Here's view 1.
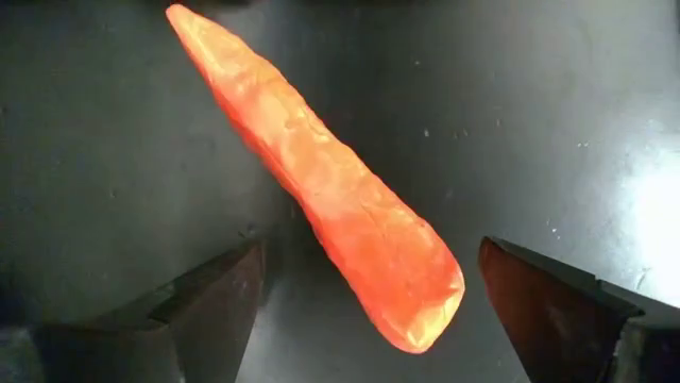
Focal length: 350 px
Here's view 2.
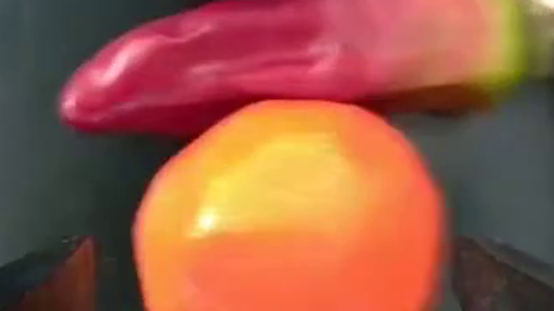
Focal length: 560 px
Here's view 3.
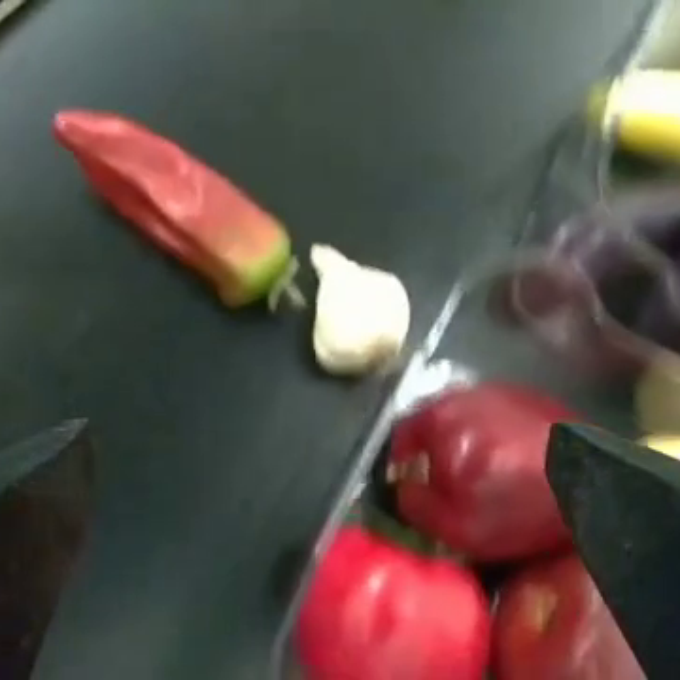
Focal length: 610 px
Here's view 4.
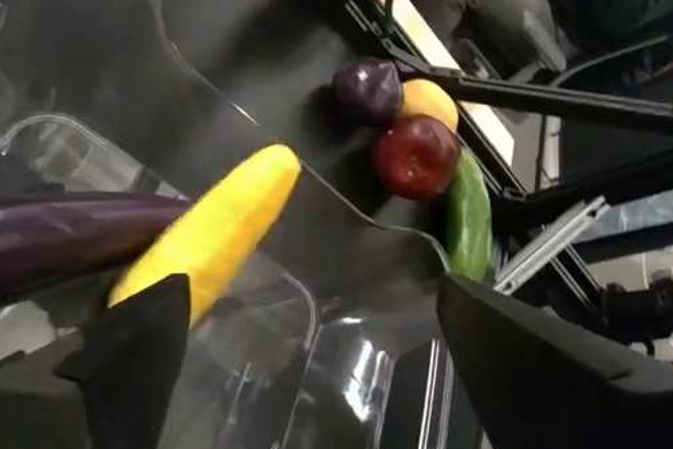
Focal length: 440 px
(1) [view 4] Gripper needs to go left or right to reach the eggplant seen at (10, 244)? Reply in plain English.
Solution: Horizontally, the eggplant seen at (10, 244) is offset from the gripper to the left.
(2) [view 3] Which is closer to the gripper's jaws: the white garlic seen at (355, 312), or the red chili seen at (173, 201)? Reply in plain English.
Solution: Among the white garlic seen at (355, 312) and the red chili seen at (173, 201), the end effector's fingertips are closer to the white garlic.
